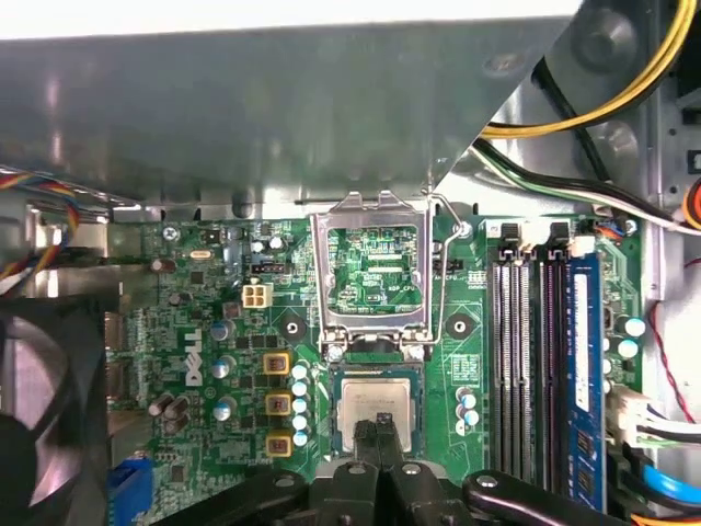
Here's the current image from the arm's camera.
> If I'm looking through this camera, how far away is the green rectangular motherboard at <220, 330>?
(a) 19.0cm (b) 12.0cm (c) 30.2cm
a
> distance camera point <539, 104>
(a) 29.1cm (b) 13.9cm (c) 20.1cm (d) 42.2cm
c
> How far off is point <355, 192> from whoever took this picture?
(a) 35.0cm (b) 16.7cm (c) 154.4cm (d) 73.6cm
b
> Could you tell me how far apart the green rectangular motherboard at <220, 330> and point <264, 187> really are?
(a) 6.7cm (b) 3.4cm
a
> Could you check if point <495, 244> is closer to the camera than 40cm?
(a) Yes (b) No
a
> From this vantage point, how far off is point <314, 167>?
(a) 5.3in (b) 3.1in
a
